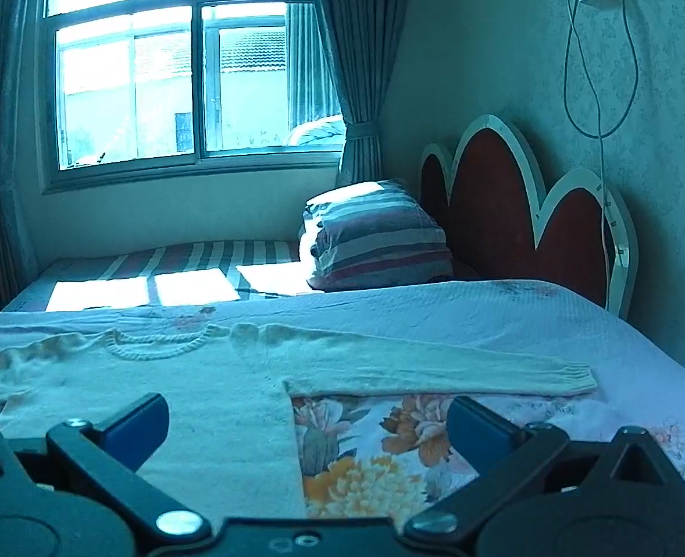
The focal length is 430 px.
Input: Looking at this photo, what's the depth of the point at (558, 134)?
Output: Approximately 1185 millimeters.
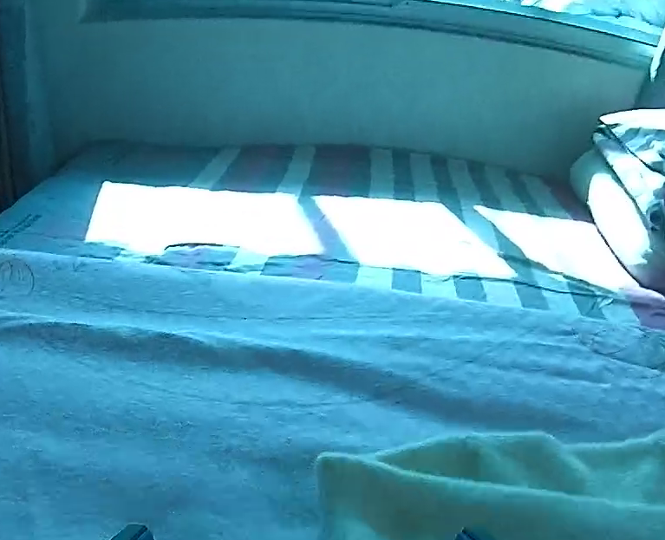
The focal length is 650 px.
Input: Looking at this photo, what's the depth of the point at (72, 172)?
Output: Approximately 1499 millimeters.
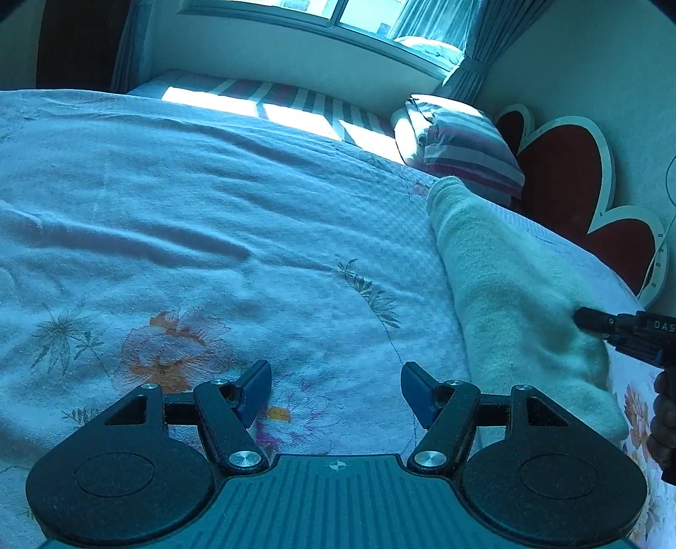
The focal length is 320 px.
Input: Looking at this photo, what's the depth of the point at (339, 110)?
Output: Approximately 1489 millimeters.
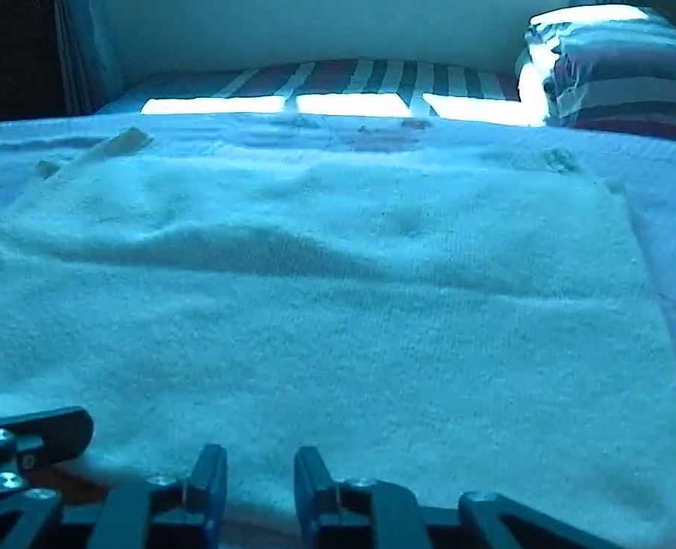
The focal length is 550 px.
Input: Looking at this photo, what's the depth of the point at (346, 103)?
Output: Approximately 1490 millimeters.
